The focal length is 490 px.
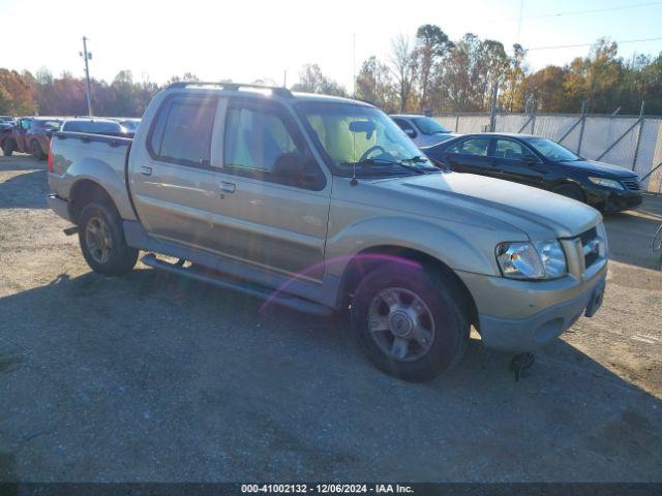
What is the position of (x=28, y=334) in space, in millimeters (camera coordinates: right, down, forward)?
(-2520, 719, 4121)

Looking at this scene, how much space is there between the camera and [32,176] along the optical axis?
46.4ft

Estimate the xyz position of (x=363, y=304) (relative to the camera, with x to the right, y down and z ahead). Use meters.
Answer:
(0.24, 0.41, 3.61)

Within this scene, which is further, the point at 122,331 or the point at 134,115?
the point at 134,115

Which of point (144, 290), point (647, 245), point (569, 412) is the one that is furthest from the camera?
point (647, 245)

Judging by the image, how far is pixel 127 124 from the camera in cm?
1551

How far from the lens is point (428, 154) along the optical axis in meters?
10.8

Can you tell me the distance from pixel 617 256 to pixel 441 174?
14.0ft

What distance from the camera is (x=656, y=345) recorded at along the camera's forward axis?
4.25 metres

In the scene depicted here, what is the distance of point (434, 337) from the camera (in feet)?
10.9

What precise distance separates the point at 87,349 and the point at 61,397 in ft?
2.24

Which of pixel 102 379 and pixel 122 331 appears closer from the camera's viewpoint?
pixel 102 379

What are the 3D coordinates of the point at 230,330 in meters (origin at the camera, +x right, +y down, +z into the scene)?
(-0.88, 0.72, 4.33)

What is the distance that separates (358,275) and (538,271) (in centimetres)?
126

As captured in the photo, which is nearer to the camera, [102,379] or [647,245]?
[102,379]

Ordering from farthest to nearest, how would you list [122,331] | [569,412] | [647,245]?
[647,245] → [122,331] → [569,412]

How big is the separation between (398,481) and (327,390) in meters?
0.94

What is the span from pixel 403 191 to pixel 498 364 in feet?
5.24

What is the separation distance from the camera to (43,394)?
3.26m

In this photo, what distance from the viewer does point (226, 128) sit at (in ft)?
13.9

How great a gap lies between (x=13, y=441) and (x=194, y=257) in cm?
216

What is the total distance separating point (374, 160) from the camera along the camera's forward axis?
3955 mm

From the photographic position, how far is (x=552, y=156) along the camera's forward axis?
32.1 feet
